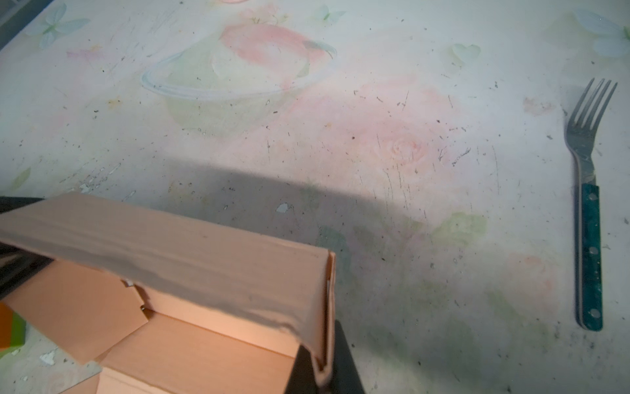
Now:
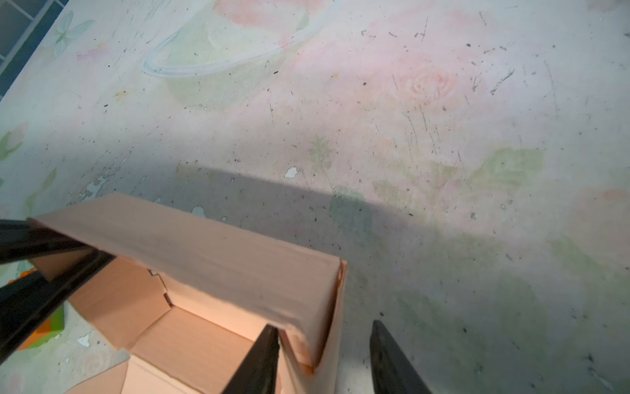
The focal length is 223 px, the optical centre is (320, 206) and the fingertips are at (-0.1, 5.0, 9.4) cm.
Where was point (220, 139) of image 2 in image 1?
[217, 165]
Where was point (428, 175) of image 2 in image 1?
[399, 226]
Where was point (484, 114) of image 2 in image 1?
[446, 181]
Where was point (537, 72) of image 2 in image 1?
[487, 154]
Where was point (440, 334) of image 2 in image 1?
[399, 366]
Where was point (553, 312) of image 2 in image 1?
[485, 351]
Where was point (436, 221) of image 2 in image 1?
[403, 267]
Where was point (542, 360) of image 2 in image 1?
[474, 390]
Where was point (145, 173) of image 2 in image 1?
[135, 188]
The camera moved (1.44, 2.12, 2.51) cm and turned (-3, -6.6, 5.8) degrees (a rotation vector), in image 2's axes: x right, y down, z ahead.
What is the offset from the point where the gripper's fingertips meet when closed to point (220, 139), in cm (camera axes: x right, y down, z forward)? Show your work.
In image 1: (217, 165)
Lens distortion: small
Without the rotation = (217, 165) rotated by (3, 6.6, -5.8) degrees = (242, 164)
Disparity in y = 164 - 139 = 25 px
Pixels from centre = 164 - 206 = -42 px
Depth = (focal length × move down - pixels from centre × move ahead) / disparity = (223 × 2.12 - (-42) × 2.51) / 25 = (472.76 - (-105.42)) / 25 = 578.18 / 25 = 23.1 cm
Right of the camera ≈ -10.4 cm
Down from the camera ≈ -6.5 cm
Offset = (right, down, depth) - fingertips = (-10.4, -6.5, 23.1) - (-0.1, 5.0, 9.4) = (-10.3, -11.5, 13.7) cm
Between the fingers? no
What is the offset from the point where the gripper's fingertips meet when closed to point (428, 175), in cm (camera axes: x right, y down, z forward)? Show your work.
In image 1: (399, 226)
Lens distortion: small, but non-square pixels can throw off triangulation
Depth by eye ≈ 17.6 cm
Right of the camera = (x - centre x) × depth / focal length = (428 - 320) × 17.6 / 223 = 8.5 cm
Down from the camera = (y - centre y) × depth / focal length = (175 - 206) × 17.6 / 223 = -2.4 cm
Offset = (right, down, depth) - fingertips = (8.5, -2.4, 17.6) - (-0.1, 5.0, 9.4) = (8.6, -7.4, 8.2) cm
Between the fingers? no
